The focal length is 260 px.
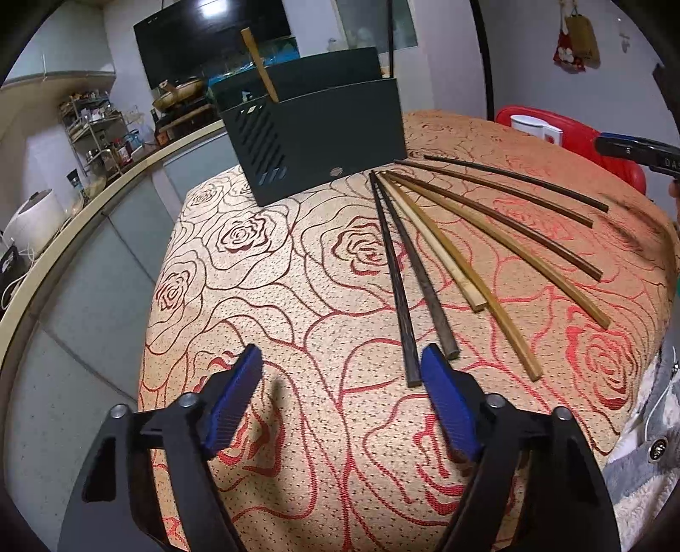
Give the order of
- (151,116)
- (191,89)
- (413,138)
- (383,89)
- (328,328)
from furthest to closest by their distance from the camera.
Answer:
1. (151,116)
2. (191,89)
3. (413,138)
4. (383,89)
5. (328,328)

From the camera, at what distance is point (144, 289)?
0.661 metres

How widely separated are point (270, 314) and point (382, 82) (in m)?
0.279

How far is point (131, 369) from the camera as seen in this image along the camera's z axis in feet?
1.542

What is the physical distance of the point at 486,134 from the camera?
14.12 inches

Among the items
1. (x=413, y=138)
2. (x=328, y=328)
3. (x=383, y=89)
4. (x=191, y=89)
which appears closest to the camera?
(x=328, y=328)

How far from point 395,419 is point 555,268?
0.149 m

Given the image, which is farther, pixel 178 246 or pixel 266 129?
pixel 178 246

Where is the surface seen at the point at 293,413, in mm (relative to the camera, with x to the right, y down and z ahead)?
(-23, 65, 117)

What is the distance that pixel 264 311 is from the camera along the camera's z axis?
0.171 meters

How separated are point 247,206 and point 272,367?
0.238 meters

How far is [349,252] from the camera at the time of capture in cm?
19.6

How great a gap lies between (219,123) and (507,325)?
115.6 centimetres

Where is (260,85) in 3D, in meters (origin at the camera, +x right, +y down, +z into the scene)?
(-0.081, -0.203, 0.205)

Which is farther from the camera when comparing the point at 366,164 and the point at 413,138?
the point at 413,138

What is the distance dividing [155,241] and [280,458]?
100.8 cm

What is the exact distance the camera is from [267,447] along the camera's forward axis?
0.345 feet

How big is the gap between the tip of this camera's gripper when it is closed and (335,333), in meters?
0.017

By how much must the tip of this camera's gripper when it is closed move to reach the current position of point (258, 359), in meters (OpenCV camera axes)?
(-0.037, 0.001, -0.018)

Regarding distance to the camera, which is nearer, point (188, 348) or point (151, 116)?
point (188, 348)

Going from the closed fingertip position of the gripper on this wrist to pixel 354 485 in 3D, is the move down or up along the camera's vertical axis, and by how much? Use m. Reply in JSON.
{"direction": "down", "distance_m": 0.051}

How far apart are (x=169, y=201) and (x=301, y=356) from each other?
1.190m

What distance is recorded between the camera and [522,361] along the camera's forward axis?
10.4 cm

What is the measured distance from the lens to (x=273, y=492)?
0.088 m

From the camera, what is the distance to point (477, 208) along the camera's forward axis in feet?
0.662

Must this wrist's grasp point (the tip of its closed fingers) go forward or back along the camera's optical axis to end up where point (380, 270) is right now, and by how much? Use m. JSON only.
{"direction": "forward", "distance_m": 0.045}

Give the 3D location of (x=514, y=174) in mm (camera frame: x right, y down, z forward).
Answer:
(201, -123, 234)
